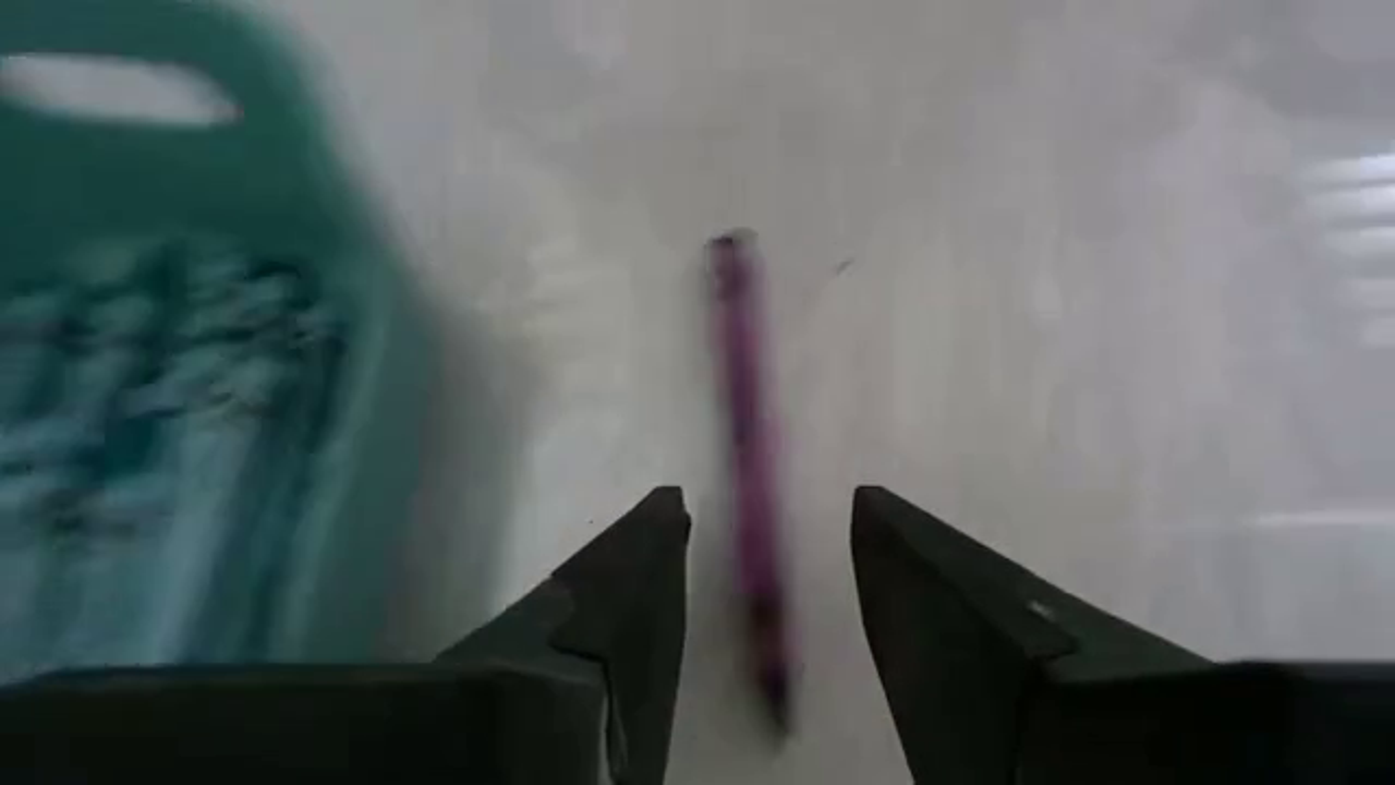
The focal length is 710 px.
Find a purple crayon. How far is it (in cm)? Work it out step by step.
Position in the image: (733, 260)
Opposite edges: (731, 234), (779, 729)
Apparent span = √((779 − 731)² + (729 − 234)²) = 497 px
Physical span ≈ 9.6 cm
Depth = focal length × physical span ÷ apparent span = 710 × 9.6 ÷ 497 = 13.7 cm
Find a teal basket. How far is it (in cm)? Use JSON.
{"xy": [110, 182], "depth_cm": 13.6}
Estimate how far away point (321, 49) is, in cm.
17.5
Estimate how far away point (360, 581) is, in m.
0.123
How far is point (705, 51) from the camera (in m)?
0.168
